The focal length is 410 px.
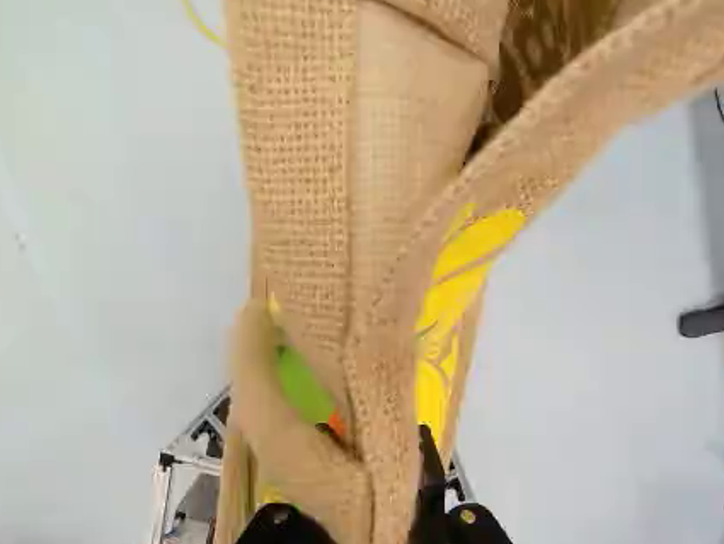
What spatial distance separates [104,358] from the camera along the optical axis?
1142 millimetres

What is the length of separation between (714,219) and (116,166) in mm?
1532

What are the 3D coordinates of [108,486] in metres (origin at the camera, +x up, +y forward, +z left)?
(-0.657, 1.175, 0.783)

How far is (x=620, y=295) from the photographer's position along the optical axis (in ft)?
3.548

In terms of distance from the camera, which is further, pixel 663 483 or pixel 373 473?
pixel 663 483

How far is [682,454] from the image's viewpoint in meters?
1.120

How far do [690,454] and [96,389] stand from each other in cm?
176.9

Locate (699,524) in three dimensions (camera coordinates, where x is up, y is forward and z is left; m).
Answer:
(-0.794, 1.142, -1.077)

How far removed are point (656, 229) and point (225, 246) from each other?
3.667 feet

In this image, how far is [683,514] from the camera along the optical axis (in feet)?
3.737

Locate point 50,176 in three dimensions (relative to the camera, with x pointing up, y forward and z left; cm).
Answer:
(23.7, 110.5, 79.4)

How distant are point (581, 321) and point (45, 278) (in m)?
1.460

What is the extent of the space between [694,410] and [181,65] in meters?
1.652

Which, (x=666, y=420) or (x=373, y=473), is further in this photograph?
(x=666, y=420)

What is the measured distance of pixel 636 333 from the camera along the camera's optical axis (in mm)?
1089

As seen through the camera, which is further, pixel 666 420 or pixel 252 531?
pixel 666 420

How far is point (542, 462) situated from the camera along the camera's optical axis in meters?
1.129

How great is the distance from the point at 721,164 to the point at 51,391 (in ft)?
6.234

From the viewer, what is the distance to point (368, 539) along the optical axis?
3.66 inches

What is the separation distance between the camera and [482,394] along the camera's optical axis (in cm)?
111.5

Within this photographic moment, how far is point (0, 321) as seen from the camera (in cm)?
114.2
